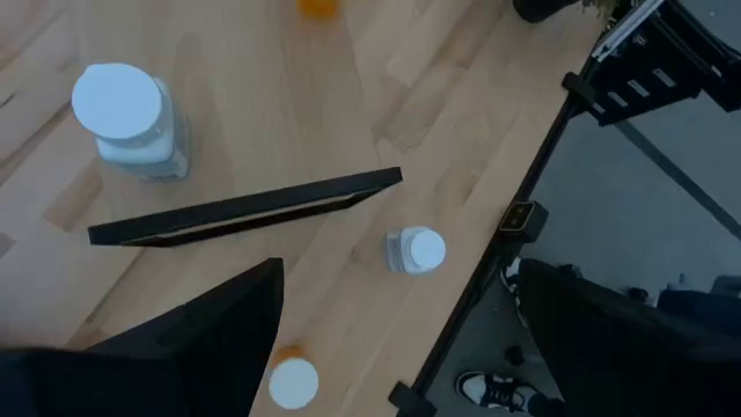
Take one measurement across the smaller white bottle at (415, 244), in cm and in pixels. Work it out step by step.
Real size ≈ 4.8 cm
Edge pixels: (415, 227), (415, 273)
Size in pixels = 273 - 227 = 46 px
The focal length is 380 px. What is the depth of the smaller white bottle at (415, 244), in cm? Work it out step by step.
Distance from the camera = focal length · real size / size in pixels = 380 · 4.8 / 46 = 39.7 cm
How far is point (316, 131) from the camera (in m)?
0.296
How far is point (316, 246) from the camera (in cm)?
43.3
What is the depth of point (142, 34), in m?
0.266
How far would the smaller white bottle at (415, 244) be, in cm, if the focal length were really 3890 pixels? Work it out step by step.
Distance from the camera = focal length · real size / size in pixels = 3890 · 4.8 / 46 = 405.9 cm
